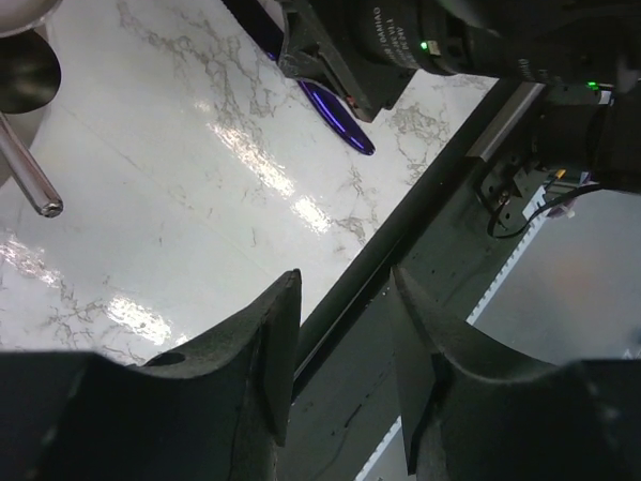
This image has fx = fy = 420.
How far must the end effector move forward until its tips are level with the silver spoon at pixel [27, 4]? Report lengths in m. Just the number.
0.055
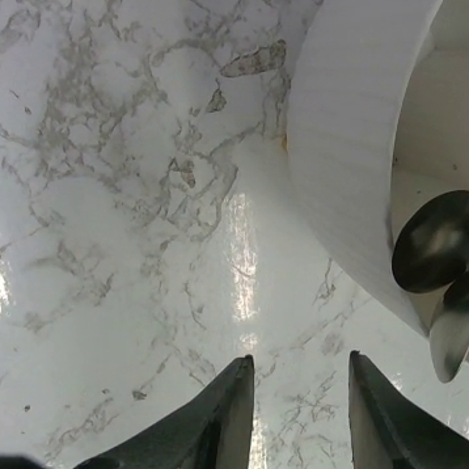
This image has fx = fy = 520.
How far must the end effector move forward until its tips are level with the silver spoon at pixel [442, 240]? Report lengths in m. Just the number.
0.014
